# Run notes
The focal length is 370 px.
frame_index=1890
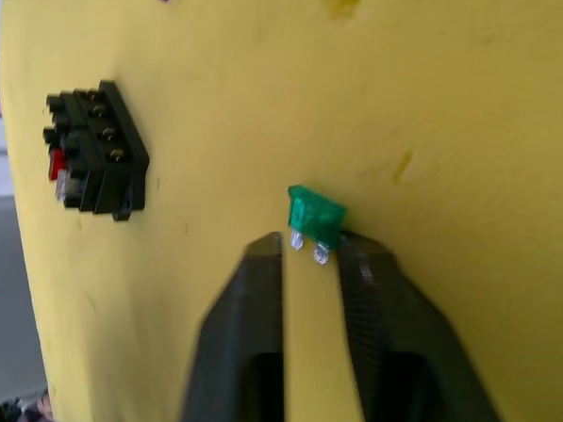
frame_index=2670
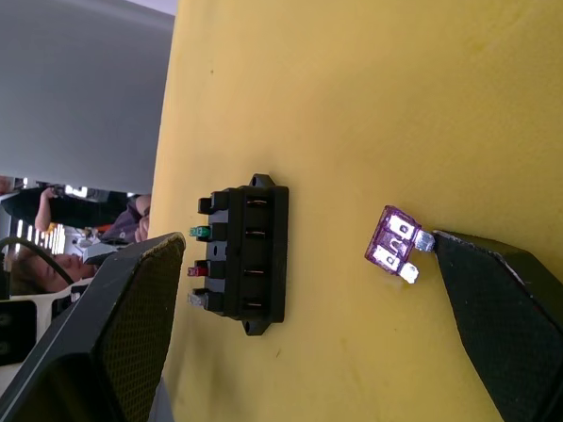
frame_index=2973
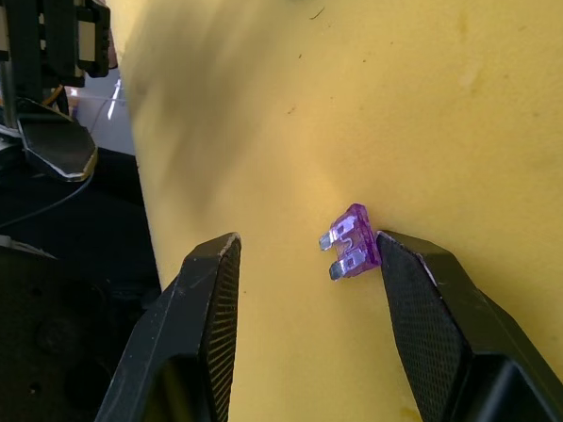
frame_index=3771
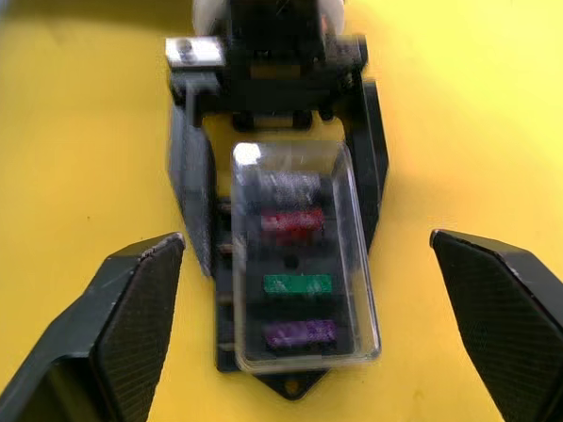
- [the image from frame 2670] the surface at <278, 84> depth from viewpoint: 19 centimeters
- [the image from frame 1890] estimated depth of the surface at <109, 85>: 20 centimeters
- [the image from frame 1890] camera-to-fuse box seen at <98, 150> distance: 18 centimeters
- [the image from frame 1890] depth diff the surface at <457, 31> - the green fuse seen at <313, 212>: -3 centimeters
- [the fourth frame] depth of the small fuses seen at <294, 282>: 12 centimeters
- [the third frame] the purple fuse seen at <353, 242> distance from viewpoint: 11 centimeters
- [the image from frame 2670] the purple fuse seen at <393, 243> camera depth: 11 centimeters
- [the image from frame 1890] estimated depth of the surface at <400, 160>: 8 centimeters
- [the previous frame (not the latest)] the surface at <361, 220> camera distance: 10 centimeters
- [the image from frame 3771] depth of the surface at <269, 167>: 14 centimeters
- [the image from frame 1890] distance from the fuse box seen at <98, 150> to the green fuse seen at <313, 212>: 13 centimeters
